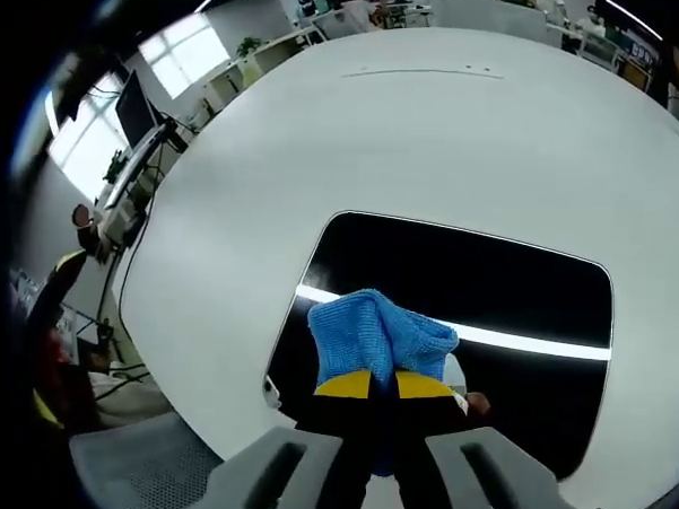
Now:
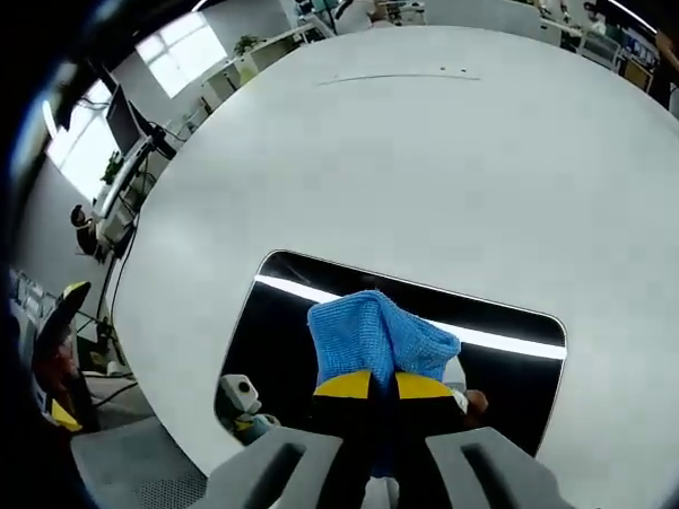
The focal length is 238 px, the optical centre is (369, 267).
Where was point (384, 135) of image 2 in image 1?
[414, 120]
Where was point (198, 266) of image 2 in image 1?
[227, 243]
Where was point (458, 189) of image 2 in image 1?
[489, 161]
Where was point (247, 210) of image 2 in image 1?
[283, 185]
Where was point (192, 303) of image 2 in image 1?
[221, 280]
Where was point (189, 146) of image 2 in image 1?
[201, 138]
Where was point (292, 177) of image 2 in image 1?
[329, 154]
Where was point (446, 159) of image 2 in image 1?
[474, 139]
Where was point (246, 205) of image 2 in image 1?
[281, 181]
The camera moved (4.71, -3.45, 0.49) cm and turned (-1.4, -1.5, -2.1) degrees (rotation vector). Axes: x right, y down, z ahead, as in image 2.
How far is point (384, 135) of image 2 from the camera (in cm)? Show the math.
In image 1: (414, 120)
Lens distortion: too large to triangulate
Estimated depth ≈ 21.6 cm
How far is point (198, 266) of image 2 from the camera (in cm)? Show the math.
In image 1: (227, 243)
Lens distortion: too large to triangulate
Estimated depth ≈ 21.2 cm
